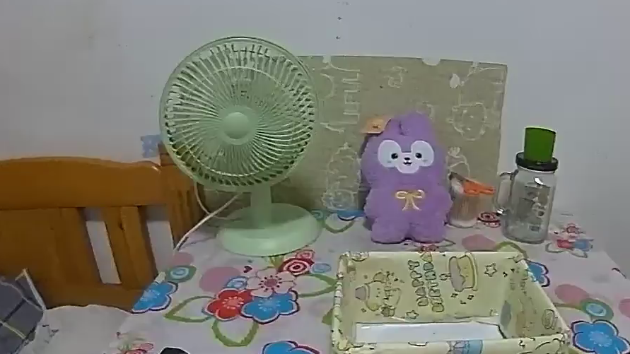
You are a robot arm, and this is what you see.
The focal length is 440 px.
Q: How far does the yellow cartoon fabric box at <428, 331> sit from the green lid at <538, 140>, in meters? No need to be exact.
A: Approximately 0.37 meters.
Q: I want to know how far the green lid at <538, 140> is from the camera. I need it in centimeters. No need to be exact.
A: Approximately 64 centimeters.
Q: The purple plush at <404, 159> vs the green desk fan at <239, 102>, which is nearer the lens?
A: The green desk fan.
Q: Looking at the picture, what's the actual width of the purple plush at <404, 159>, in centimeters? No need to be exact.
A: Approximately 13 centimeters.
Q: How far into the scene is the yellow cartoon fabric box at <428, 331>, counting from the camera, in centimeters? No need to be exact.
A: Approximately 47 centimeters.
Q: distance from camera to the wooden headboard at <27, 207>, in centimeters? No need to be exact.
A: Approximately 75 centimeters.
